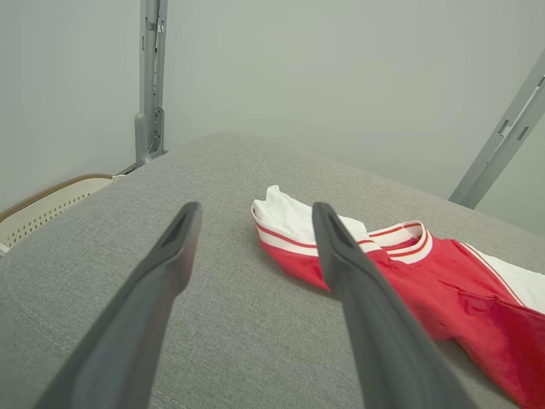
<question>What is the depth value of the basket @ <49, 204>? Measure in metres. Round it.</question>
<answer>0.56</answer>
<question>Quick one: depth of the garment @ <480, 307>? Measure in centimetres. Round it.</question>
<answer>25</answer>
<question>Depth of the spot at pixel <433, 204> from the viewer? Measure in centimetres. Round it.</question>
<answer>48</answer>
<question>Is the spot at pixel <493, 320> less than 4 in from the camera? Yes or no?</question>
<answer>No</answer>
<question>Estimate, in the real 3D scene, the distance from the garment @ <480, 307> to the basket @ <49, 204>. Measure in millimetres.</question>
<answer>749</answer>
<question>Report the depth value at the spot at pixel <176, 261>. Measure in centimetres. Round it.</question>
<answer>8</answer>
